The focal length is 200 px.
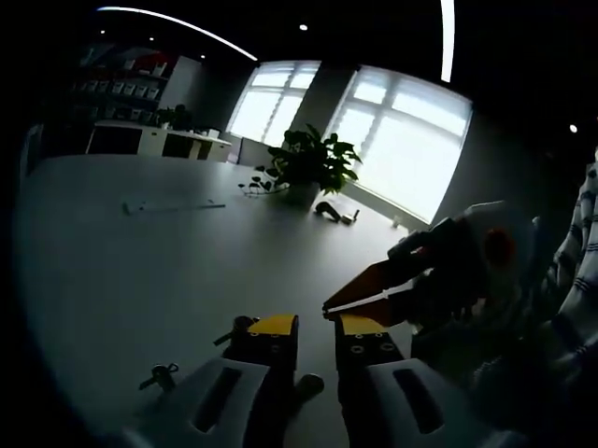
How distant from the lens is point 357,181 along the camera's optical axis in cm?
248.8

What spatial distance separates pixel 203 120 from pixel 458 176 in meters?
5.296

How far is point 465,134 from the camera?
1.727 m

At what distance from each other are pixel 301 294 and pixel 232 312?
131mm

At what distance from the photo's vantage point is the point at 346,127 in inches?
96.91

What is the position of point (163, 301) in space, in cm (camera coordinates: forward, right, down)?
(18.2, -18.6, 9.1)

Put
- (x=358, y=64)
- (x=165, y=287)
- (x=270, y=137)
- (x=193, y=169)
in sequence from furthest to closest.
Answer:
(x=270, y=137) → (x=358, y=64) → (x=193, y=169) → (x=165, y=287)

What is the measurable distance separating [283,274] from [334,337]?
0.149m

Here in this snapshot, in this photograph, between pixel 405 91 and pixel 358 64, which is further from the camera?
pixel 358 64

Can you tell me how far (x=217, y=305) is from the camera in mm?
226

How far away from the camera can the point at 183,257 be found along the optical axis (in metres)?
0.270

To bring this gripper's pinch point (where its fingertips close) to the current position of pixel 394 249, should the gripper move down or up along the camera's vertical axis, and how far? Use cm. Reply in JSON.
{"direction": "up", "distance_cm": 4.2}

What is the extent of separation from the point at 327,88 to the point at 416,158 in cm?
164.7

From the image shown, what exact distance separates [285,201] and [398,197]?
6.126ft

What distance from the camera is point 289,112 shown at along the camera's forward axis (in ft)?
9.423

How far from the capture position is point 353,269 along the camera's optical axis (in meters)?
0.502

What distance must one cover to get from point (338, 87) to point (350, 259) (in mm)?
2810

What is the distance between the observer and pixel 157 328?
14.7 centimetres

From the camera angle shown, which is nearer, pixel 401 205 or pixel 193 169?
pixel 193 169

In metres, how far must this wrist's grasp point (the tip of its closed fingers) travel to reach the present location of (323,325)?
0.185

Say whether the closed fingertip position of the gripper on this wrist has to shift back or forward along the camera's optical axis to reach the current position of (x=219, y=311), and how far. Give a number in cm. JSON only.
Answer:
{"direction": "forward", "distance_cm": 10.3}

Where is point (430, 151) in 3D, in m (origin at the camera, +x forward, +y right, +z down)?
(2.015, 1.427, -0.947)

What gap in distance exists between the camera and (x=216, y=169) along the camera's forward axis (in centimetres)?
87.3

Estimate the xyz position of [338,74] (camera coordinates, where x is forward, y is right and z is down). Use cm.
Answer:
(231.4, 36.8, -232.6)

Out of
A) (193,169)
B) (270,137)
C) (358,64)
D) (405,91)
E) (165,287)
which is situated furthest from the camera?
(270,137)

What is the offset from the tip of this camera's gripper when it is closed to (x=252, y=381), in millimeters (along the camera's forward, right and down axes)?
(-66, -24, -8)

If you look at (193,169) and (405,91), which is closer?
(193,169)
